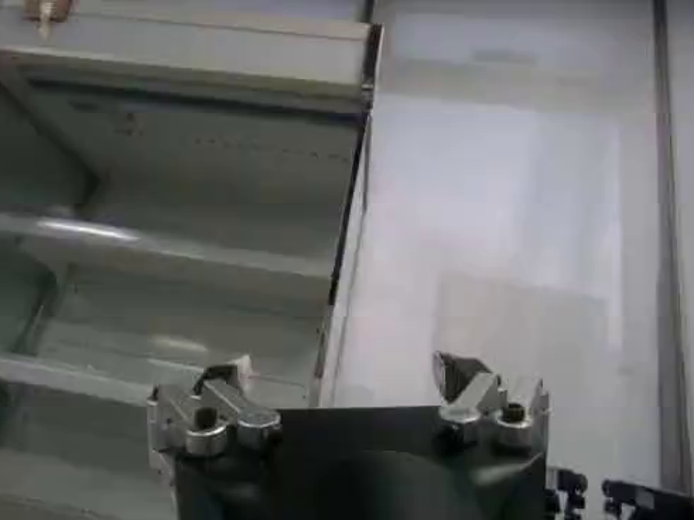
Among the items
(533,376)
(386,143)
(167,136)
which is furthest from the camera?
(386,143)

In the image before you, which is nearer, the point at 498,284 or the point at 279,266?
the point at 279,266

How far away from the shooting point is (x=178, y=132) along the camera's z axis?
1.309 metres

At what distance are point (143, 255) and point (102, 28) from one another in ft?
1.754

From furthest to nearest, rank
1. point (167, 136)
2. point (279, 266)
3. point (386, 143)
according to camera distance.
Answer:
point (386, 143)
point (167, 136)
point (279, 266)

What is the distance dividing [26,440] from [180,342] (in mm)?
496

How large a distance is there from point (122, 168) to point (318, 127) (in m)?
0.785

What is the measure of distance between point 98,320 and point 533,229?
1.498 metres

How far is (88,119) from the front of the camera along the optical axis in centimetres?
133.3

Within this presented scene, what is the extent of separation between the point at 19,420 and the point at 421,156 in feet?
5.179

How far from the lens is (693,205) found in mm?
1733

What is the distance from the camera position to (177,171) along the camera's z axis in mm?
1507

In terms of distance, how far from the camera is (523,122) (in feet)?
6.080

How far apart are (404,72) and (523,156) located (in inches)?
23.20

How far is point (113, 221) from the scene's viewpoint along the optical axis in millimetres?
1545

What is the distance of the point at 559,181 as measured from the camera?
1768 mm

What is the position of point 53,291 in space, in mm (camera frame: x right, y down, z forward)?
(-919, 99, 1423)

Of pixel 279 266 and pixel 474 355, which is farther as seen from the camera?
pixel 474 355

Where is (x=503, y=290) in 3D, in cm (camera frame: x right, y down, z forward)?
(54.2, 10.6, 163.4)

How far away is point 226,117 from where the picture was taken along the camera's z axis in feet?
3.944

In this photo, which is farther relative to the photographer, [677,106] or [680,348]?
[677,106]

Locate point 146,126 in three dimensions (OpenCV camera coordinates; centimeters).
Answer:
(-57.1, -37.8, 131.5)

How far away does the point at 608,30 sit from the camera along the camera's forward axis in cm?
199.8
